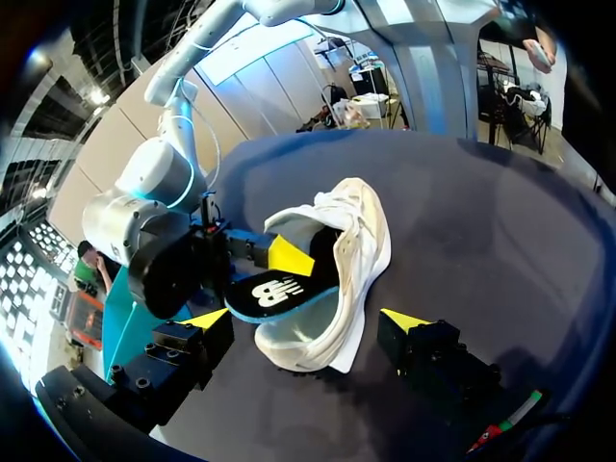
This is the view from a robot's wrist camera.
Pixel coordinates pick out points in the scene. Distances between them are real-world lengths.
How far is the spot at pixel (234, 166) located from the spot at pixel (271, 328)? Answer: Approx. 75.5 cm.
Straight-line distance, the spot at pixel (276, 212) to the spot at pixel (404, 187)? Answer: Approx. 27.1 cm.
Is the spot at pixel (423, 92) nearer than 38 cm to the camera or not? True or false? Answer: False.
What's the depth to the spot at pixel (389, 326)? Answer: Approx. 9.0 cm.
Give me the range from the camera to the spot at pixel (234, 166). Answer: Approx. 77.3 cm.
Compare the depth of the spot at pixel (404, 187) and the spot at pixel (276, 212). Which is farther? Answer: The spot at pixel (276, 212).
